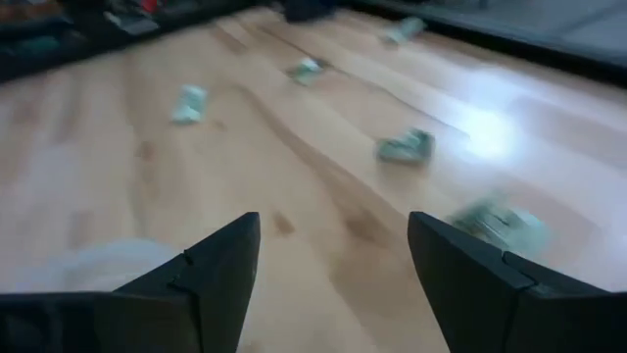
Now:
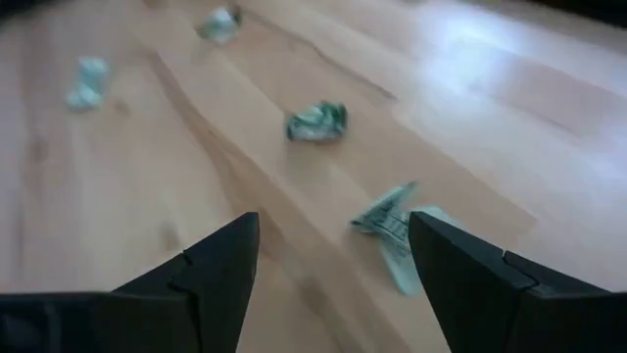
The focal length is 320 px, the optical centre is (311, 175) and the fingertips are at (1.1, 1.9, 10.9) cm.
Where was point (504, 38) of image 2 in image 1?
[550, 97]
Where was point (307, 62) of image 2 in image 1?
[386, 104]
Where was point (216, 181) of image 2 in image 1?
[319, 187]
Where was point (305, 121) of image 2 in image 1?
[403, 144]
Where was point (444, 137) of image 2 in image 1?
[515, 166]
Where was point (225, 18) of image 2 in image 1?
[313, 65]
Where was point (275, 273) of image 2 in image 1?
[385, 257]
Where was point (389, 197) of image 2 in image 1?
[480, 204]
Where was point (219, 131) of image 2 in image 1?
[316, 150]
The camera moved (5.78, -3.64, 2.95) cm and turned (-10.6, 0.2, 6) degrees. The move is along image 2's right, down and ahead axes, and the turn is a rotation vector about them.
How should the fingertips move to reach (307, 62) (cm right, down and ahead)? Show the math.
Same point in image 1: (386, 104)
Lens distortion: small
Without the rotation = (386, 104) rotated by (10.6, -0.2, -6) degrees = (378, 31)
Disparity in x = 378 − 307 = 71 px
Pixels from centre = 378 − 311 = 67 px
Depth = (focal length × move right − pixels from centre × move ahead) / disparity = (320 × 5.78 − 67 × 2.95) / 71 = (1849.6 − 197.65) / 71 = 1651.95 / 71 = 23.3 cm
Right of the camera = (x − centre x) × depth / focal length = (307 − 311) × 23.3 / 320 = -0.3 cm
Down from the camera = (y − centre y) × depth / focal length = (62 − 175) × 23.3 / 320 = -8.2 cm
Offset = (right, down, depth) − fingertips = (-0.3, -8.2, 23.3) − (1.1, 1.9, 10.9) = (-1.4, -10.1, 12.4) cm
If I closed now, would that point be between the fingertips? no
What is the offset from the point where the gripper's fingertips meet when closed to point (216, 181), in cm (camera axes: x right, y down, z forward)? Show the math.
Same point in image 1: (319, 187)
Lens distortion: small
Without the rotation = (319, 187) rotated by (10.6, -0.2, -6) degrees = (316, 127)
Disparity in x = 316 − 216 = 100 px
Pixels from centre = 316 − 311 = 5 px
Depth = (focal length × move right − pixels from centre × move ahead) / disparity = (320 × 5.78 − 5 × 2.95) / 100 = (1849.6 − 14.75) / 100 = 1834.85 / 100 = 18.3 cm
Right of the camera = (x − centre x) × depth / focal length = (216 − 311) × 18.3 / 320 = -5.4 cm
Down from the camera = (y − centre y) × depth / focal length = (181 − 175) × 18.3 / 320 = 0.3 cm
Offset = (right, down, depth) − fingertips = (-5.4, 0.3, 18.3) − (1.1, 1.9, 10.9) = (-6.5, -1.6, 7.4) cm
If I closed now, would that point be between the fingertips? no
